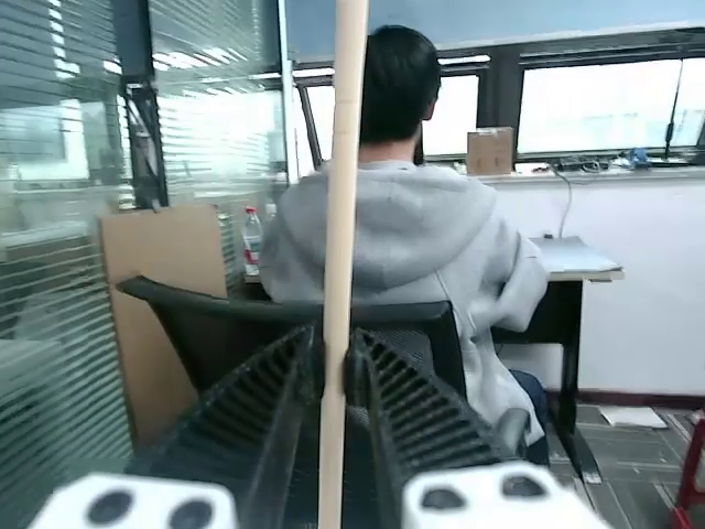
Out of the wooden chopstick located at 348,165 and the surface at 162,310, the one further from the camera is the surface at 162,310.
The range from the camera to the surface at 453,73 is 199 centimetres.
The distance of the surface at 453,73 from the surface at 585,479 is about 155 centimetres.
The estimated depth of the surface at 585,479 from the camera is 161 centimetres.
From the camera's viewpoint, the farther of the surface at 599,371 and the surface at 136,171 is the surface at 599,371.
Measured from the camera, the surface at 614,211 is 193 centimetres away.
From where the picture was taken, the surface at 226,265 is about 145 centimetres away.
